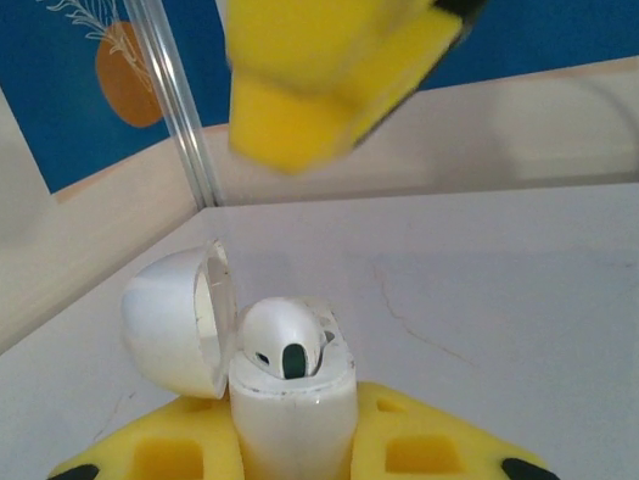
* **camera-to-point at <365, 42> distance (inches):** 2.5
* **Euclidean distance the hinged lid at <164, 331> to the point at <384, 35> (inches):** 2.1
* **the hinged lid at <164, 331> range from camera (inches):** 2.9
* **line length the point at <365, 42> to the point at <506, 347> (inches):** 13.2
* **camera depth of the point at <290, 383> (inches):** 2.8
